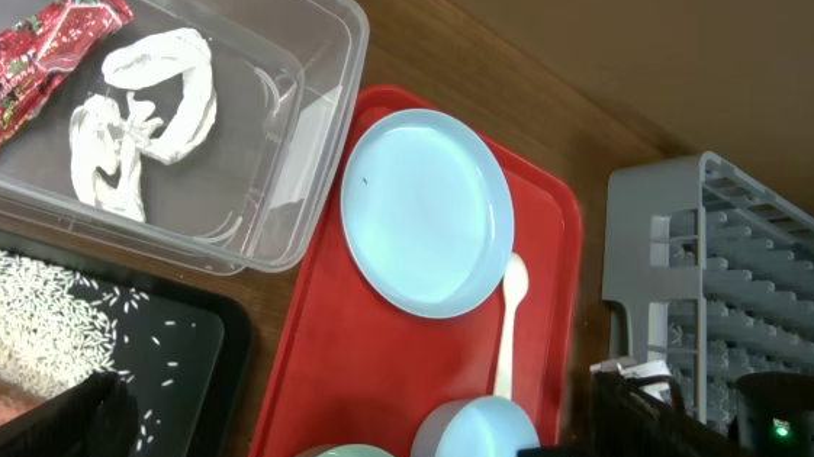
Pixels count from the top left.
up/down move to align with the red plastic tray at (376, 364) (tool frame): 19.6 cm down
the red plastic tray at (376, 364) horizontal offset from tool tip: 1.5 cm right
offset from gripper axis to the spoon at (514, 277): 15.3 cm right, 17.2 cm down
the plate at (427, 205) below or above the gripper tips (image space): above
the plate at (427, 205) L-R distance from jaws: 6.2 cm right
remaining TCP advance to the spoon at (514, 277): 32.4 cm
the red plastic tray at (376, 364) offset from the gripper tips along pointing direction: 22.7 cm
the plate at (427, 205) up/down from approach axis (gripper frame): 9.5 cm down
